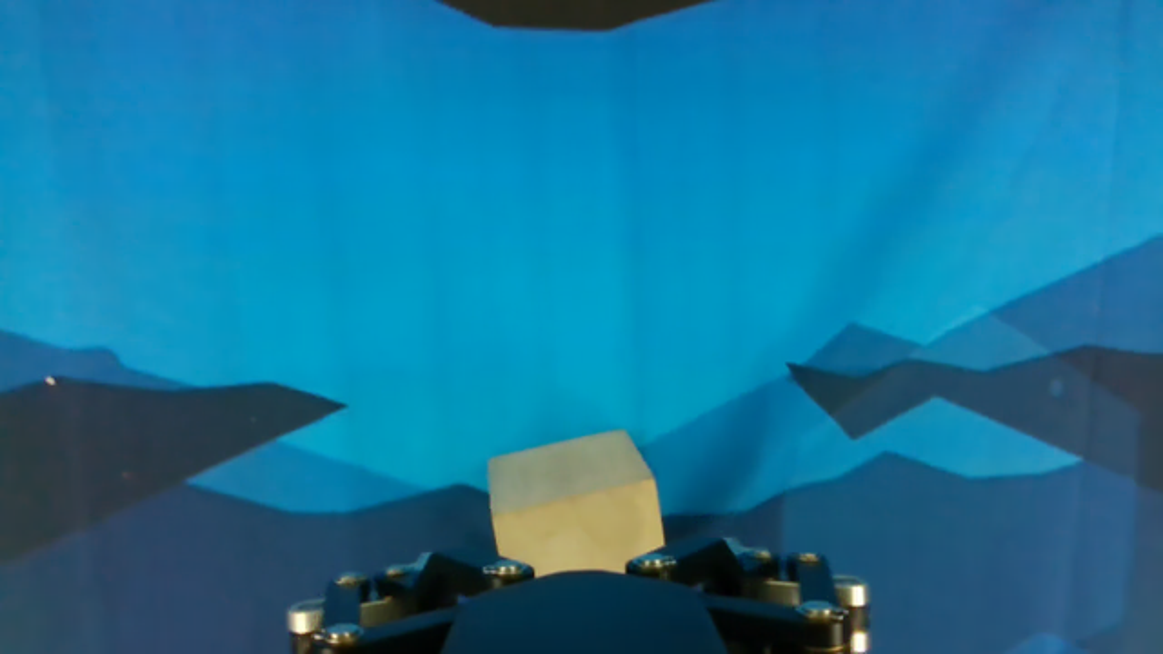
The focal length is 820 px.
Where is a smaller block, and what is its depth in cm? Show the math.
Pixel: (571, 489)
Endpoints: (492, 522), (657, 494)
Size in the image = sqrt((657 - 492)^2 + (522 - 494)^2) = 167 px
Physical size: about 5.1 cm
Depth = focal length * physical size / size in the image = 820 * 5.1 / 167 = 25.0 cm
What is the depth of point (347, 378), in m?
0.32
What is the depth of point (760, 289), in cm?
33.9
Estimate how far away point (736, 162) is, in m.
0.33
